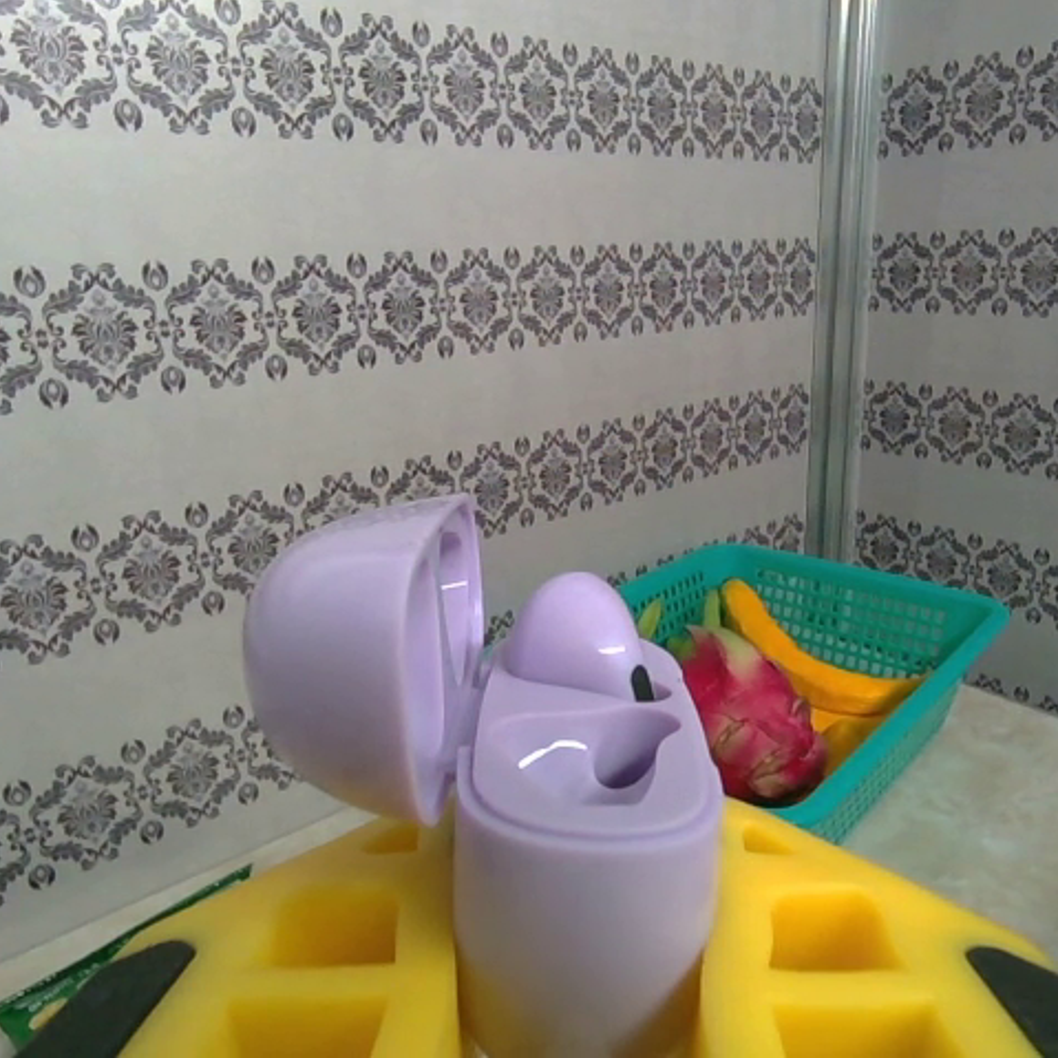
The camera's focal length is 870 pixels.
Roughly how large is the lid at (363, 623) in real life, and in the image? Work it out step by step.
Actual size ~ 2.4 cm
Edges: (363, 513), (363, 807)
Apparent size = 807 - 513 = 294 px
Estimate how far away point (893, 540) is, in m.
0.863
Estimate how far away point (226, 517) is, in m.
0.519
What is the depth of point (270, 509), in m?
0.535
